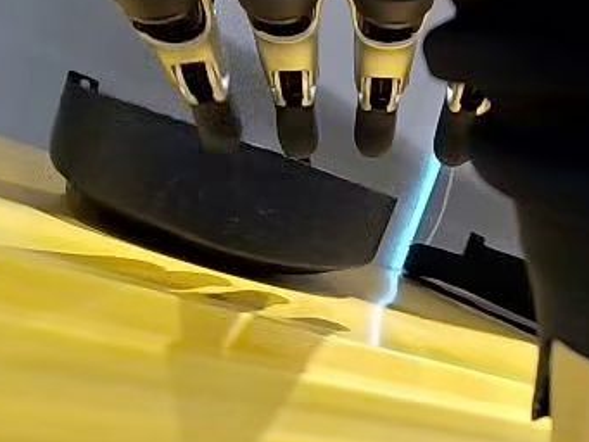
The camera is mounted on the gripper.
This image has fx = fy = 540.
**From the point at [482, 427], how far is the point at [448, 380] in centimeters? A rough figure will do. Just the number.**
2

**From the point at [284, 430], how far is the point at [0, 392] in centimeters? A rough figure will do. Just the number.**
6

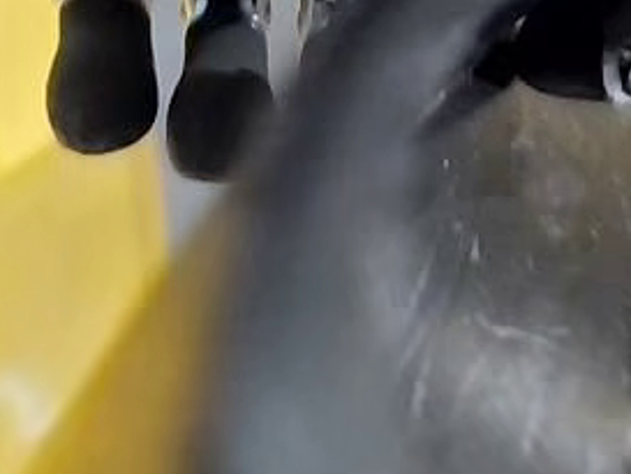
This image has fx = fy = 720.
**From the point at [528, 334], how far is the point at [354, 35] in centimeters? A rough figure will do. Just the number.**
8

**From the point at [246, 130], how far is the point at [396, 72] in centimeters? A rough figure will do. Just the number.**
3

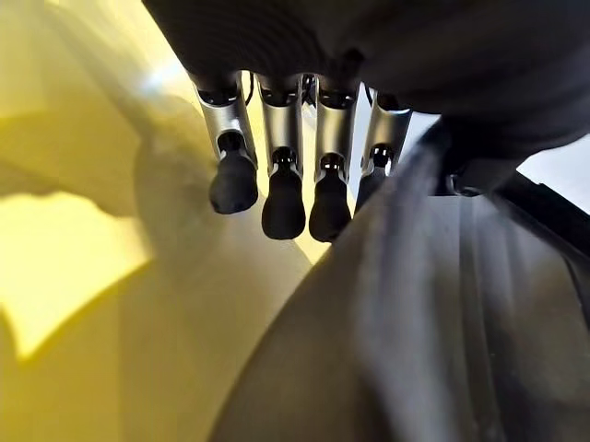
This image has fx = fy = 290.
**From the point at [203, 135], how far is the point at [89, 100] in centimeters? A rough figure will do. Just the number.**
5

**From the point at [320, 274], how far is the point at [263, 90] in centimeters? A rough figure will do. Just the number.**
7

